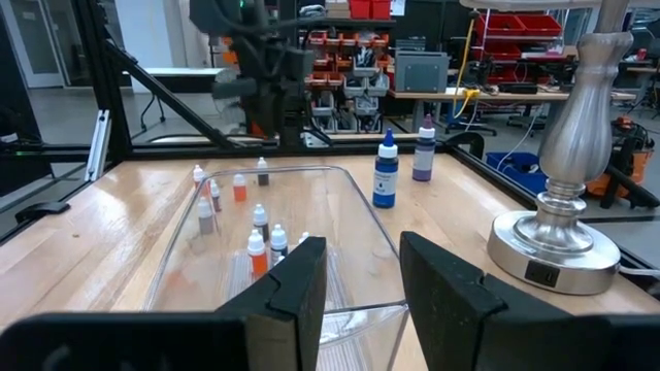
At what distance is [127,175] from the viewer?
614 millimetres

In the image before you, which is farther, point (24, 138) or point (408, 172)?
point (24, 138)

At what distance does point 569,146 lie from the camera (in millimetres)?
322

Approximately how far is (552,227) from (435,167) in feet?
1.097

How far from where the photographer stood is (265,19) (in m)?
0.447

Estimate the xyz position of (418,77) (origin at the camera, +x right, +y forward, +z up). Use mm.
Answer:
(566, 2204, 726)

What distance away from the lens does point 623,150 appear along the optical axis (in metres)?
2.325

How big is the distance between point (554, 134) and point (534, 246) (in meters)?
0.119

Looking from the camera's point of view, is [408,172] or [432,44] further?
[432,44]

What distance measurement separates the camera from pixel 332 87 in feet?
7.145

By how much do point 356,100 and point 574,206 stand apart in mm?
1977

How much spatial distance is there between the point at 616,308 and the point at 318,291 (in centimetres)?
37.5

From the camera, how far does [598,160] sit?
0.318 meters

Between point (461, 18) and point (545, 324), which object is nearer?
point (545, 324)

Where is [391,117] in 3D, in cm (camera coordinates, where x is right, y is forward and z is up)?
(49.5, 281.5, 58.4)

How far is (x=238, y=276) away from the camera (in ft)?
1.163

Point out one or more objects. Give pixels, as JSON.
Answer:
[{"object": "tub", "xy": [353, 270]}]

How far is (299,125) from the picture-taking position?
0.712 meters
